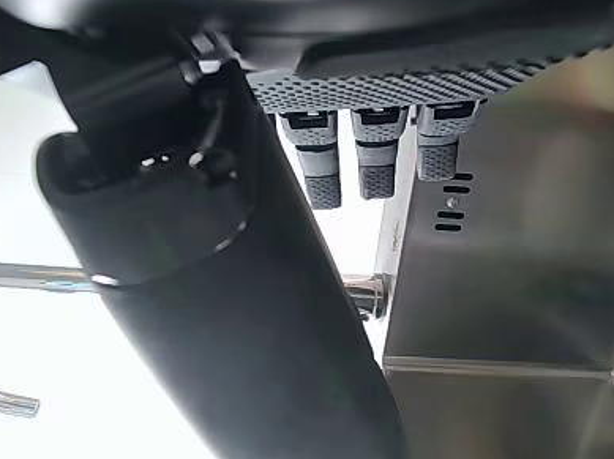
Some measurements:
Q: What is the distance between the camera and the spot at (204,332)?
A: It's 0.061 m away.
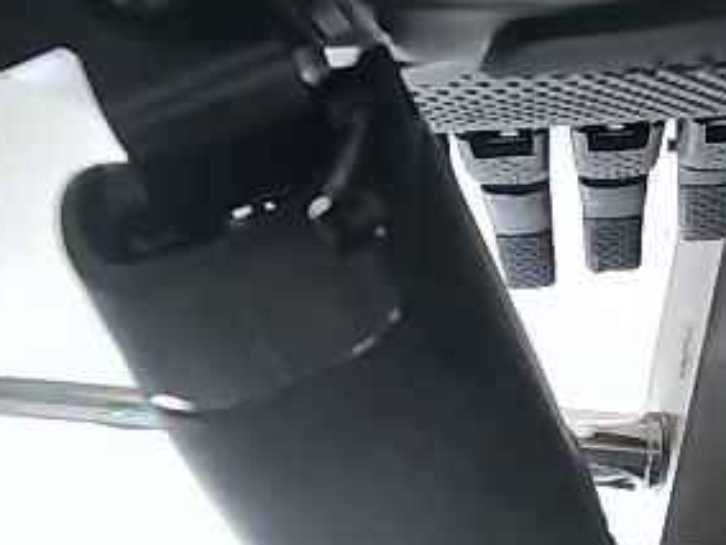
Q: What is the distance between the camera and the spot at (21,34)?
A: It's 0.059 m away.
